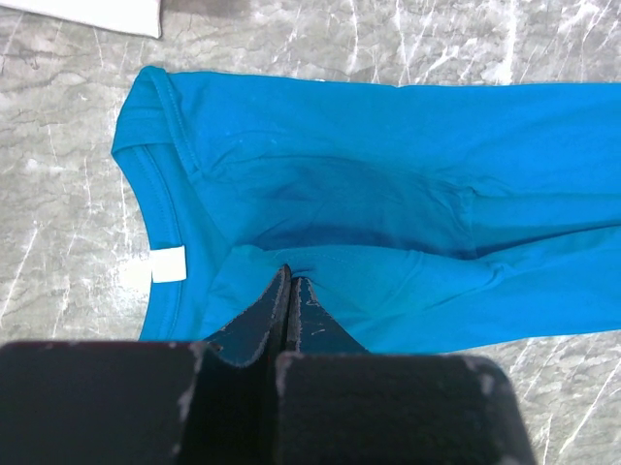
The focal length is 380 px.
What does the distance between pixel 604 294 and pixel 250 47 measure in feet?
1.184

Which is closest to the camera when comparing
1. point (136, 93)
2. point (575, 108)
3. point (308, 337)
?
point (308, 337)

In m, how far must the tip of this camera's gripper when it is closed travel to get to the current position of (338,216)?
0.146

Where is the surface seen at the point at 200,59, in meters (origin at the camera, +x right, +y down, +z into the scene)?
(-0.074, -0.119, 0.256)

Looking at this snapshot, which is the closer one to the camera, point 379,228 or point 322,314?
point 322,314

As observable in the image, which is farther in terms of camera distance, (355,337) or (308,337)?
(355,337)

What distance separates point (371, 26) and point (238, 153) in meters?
0.131

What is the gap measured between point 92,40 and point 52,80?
0.037 m

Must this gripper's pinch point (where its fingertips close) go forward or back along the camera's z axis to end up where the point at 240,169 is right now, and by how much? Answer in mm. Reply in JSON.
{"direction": "forward", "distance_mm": 121}

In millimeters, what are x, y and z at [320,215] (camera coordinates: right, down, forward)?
(9, -15, 287)

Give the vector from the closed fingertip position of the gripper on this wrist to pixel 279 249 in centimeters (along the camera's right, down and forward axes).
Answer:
(-1.6, -0.7, 13.3)

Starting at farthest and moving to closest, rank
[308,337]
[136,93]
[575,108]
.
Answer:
[575,108] > [136,93] > [308,337]

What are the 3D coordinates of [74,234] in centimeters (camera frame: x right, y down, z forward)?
(-16.7, 0.0, 26.8)

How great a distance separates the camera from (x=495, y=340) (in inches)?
12.91

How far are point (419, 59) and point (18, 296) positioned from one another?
33.9 centimetres

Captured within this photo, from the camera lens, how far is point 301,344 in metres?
0.080

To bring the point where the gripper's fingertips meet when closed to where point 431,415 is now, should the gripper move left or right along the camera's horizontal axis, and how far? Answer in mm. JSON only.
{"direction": "right", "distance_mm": 16}

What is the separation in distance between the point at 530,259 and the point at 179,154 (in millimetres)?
283

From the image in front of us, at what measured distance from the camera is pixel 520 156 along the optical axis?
301mm

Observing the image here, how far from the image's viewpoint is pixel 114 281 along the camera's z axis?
279mm

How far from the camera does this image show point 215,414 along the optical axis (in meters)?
0.044

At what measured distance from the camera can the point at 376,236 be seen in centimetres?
29.7

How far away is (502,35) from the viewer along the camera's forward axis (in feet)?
0.931

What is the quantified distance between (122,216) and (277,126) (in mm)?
128

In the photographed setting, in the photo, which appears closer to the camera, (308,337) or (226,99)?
(308,337)

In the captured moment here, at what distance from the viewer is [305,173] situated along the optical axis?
27.8 cm

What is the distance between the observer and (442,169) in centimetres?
29.3
